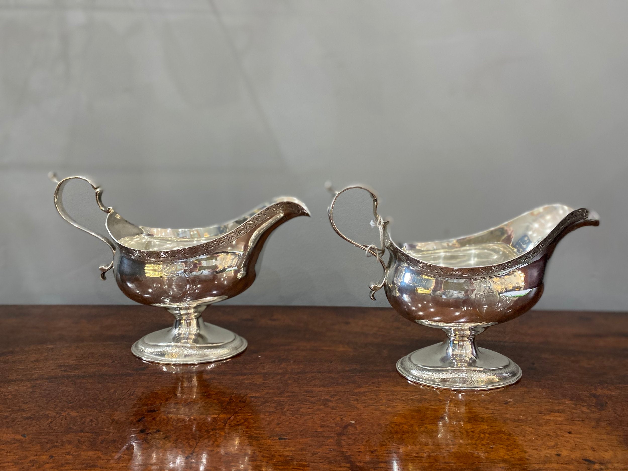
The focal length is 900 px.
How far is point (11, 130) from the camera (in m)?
0.783
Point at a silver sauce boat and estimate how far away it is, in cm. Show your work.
Position in the image: (468, 289)
Edge pixels: (398, 362), (588, 210)
Span in pixels = sqrt((588 - 398)^2 + (362 - 210)^2) = 243 px
Actual span ≈ 16.1 cm
Depth = focal length * actual span / span in pixels = 900 * 16.1 / 243 = 59.6 cm
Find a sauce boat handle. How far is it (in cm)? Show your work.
Position in the image: (362, 246)
Edge pixels: (347, 187), (382, 286)
Span in pixels = sqrt((382 - 347)^2 + (286 - 187)^2) = 105 px
Actual span ≈ 7.1 cm
Depth = focal length * actual span / span in pixels = 900 * 7.1 / 105 = 60.9 cm
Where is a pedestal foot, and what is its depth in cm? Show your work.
Position in the image: (458, 362)
Edge pixels: (399, 360), (520, 368)
Span in pixels = sqrt((520 - 399)^2 + (368 - 360)^2) = 121 px
Actual span ≈ 8.1 cm
Depth = focal length * actual span / span in pixels = 900 * 8.1 / 121 = 60.2 cm
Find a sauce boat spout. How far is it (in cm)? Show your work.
Position in the image: (570, 226)
Edge pixels: (545, 245), (593, 210)
Span in pixels = sqrt((593 - 545)^2 + (245 - 210)^2) = 59 px
Actual span ≈ 3.8 cm
Depth = focal length * actual span / span in pixels = 900 * 3.8 / 59 = 58.0 cm
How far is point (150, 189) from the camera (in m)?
0.782
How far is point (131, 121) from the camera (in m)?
0.778
